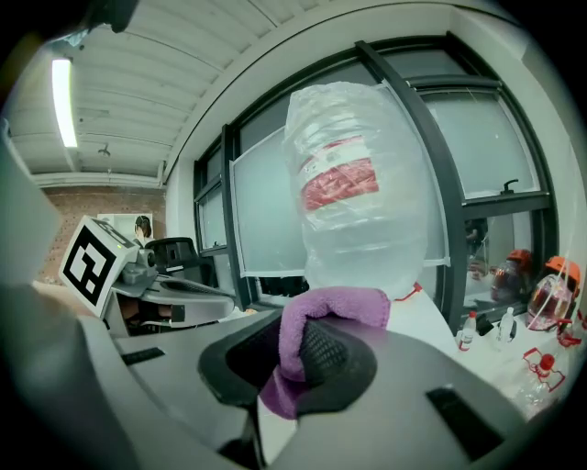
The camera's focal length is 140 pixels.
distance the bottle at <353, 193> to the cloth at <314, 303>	6.6 inches
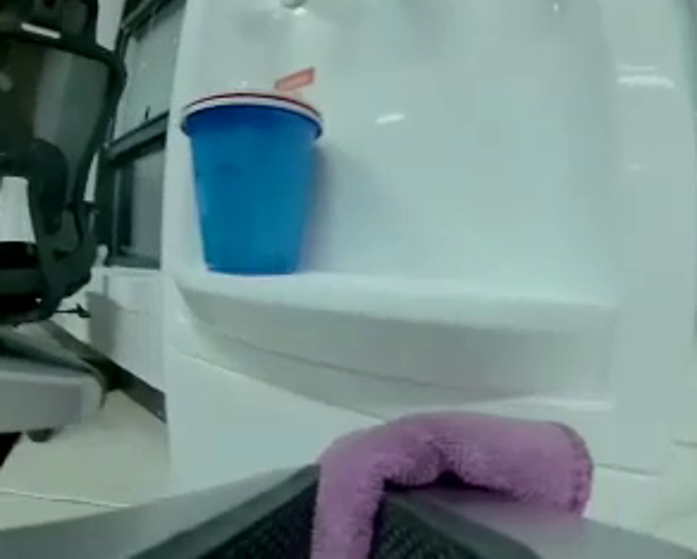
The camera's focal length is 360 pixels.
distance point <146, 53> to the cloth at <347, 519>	91.8 inches
